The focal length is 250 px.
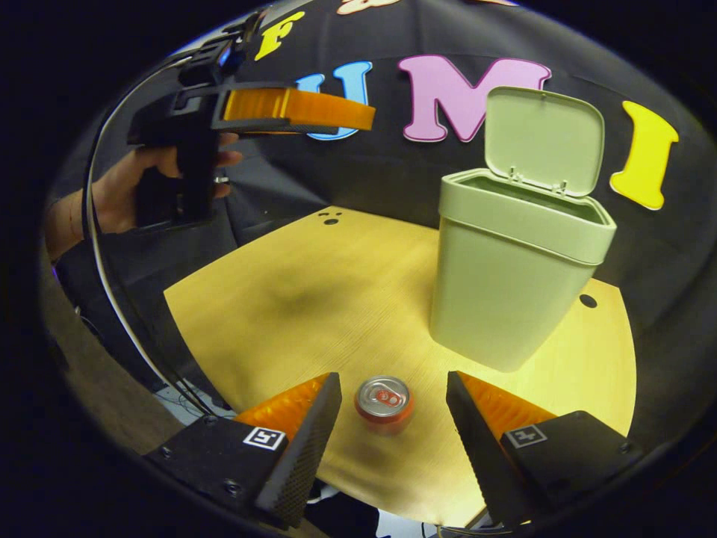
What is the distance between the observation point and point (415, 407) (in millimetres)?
264

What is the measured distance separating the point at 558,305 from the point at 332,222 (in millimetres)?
736

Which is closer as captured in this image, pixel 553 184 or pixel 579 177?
pixel 579 177

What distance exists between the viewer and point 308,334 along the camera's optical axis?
1.310 feet

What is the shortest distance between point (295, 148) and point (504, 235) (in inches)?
31.82

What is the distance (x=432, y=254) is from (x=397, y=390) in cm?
46.2

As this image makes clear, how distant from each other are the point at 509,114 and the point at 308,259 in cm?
57.3

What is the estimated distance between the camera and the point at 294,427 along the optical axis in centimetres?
8.3

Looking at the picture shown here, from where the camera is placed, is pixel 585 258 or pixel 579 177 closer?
pixel 585 258

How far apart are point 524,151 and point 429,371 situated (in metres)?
0.42

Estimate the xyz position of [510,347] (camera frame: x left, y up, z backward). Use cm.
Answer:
(-20.0, -11.9, -25.8)

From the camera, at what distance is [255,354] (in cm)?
36.0

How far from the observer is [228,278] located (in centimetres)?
56.6

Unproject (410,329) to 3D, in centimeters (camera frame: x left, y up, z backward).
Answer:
(-8.7, -11.8, -39.2)

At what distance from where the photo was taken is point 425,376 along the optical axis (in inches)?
12.11

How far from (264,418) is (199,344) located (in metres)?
0.41

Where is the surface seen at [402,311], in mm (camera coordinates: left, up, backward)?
(-81, -90, -432)

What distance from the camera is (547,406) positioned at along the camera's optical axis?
0.685 feet

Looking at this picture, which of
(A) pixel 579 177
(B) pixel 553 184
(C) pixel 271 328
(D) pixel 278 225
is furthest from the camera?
(D) pixel 278 225

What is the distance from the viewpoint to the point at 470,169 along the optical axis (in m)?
0.48

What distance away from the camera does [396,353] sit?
0.35 m

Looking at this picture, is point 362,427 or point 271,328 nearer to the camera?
point 362,427

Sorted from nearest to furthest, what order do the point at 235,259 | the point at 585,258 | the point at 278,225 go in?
the point at 585,258 < the point at 235,259 < the point at 278,225
